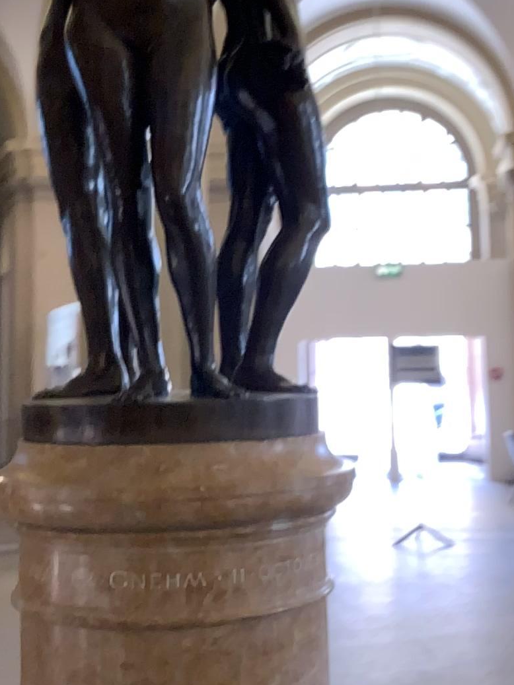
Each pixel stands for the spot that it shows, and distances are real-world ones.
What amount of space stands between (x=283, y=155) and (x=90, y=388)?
0.46 metres

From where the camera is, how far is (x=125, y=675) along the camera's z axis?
1.39 metres

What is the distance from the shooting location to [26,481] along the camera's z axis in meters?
1.43

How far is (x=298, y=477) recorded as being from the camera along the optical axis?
142 cm

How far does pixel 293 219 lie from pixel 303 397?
28 centimetres

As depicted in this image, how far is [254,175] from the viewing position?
5.59 feet

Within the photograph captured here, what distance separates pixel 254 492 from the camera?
1384 millimetres

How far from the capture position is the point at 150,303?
146 cm

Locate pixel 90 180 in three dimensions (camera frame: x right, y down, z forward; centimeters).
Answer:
(-24, -23, 151)

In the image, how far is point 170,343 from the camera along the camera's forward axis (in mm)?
1463

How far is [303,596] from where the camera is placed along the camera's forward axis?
1495 millimetres

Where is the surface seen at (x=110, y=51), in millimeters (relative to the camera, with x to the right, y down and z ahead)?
(-200, -396, 1432)

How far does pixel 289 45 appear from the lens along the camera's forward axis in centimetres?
153

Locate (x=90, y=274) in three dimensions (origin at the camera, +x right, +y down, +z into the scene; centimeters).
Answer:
(-24, -10, 157)
